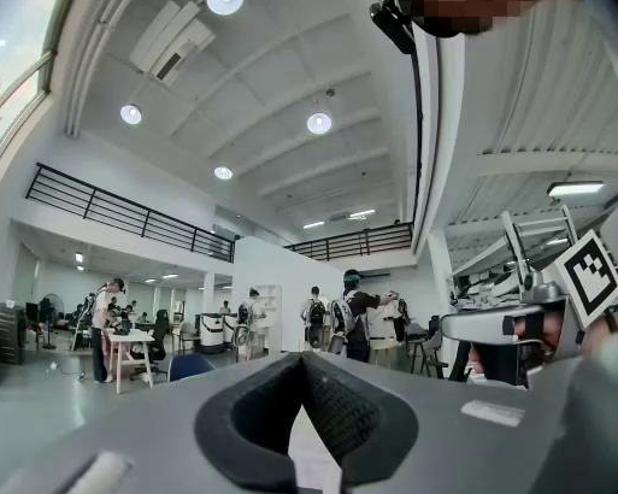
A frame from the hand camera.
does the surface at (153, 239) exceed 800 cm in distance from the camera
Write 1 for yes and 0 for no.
0
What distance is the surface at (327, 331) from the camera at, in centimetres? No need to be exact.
Roughly 322 cm from the viewpoint.
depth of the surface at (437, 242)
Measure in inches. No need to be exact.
105 in or so.
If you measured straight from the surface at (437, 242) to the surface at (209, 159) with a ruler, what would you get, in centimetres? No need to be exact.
Roughly 695 cm in a straight line.
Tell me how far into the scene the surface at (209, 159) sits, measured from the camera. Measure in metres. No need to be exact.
Somewhere near 5.55 m.
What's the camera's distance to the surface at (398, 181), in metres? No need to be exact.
That's 6.24 m.
